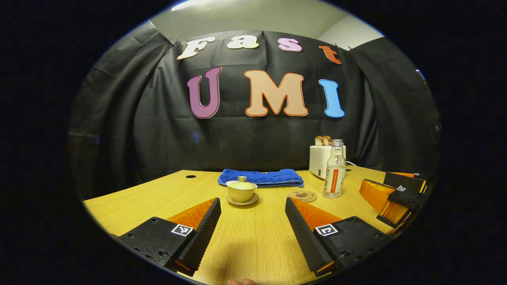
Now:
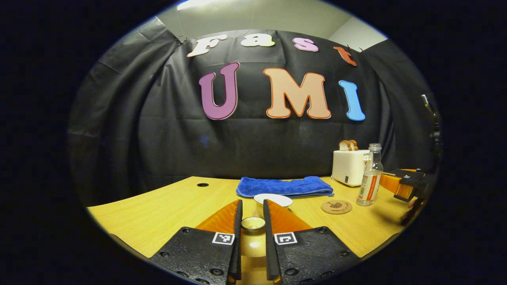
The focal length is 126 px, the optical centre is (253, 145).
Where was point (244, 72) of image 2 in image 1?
[228, 74]
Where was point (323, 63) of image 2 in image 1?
[304, 62]
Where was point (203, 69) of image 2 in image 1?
[191, 72]
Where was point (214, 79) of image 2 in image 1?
[200, 81]
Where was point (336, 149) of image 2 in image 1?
[312, 144]
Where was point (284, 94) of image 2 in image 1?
[262, 94]
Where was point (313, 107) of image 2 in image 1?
[290, 106]
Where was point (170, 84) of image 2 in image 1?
[161, 86]
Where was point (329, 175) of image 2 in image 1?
[307, 168]
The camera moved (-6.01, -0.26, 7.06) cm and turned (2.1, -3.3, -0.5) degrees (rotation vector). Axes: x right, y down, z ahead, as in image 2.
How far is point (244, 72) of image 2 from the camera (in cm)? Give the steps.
Match in image 1: (228, 74)
Lens distortion: too large to triangulate
Estimated depth ≈ 57.5 cm
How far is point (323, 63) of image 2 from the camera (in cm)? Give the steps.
Match in image 1: (304, 62)
Lens distortion: too large to triangulate
Estimated depth ≈ 54.5 cm
